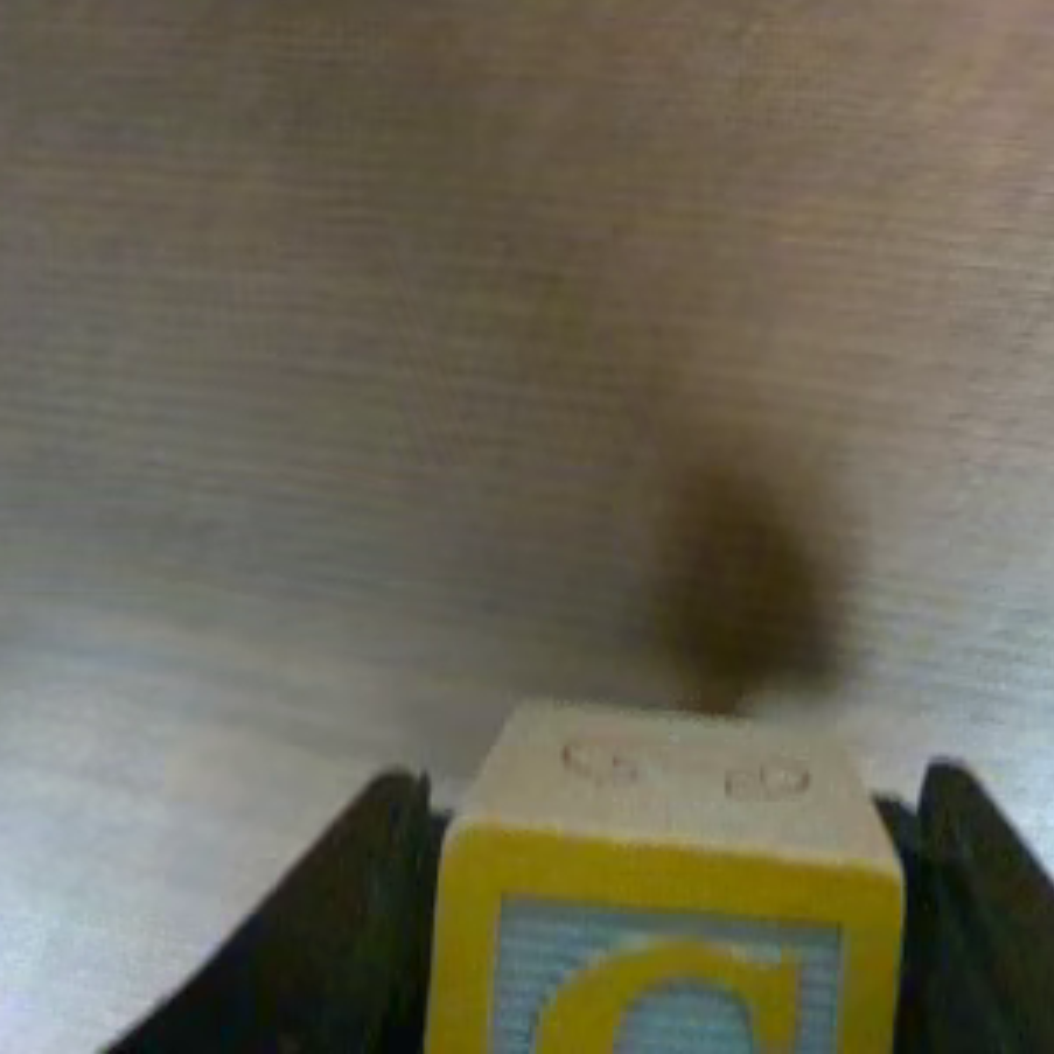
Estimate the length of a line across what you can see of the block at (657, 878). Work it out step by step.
Real size ≈ 3.2 cm
Opposite edges: (439, 878), (901, 878)
Size in the image = 901 − 439 = 462 px
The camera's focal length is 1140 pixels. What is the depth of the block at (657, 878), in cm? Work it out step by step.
Depth = focal length × real size / size in the image = 1140 × 3.2 / 462 = 7.9 cm
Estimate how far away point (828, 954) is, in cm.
7.7
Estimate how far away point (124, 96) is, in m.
0.111
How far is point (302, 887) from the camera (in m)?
0.071
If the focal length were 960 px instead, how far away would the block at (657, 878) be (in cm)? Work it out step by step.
Depth = focal length × real size / size in the image = 960 × 3.2 / 462 = 6.6 cm
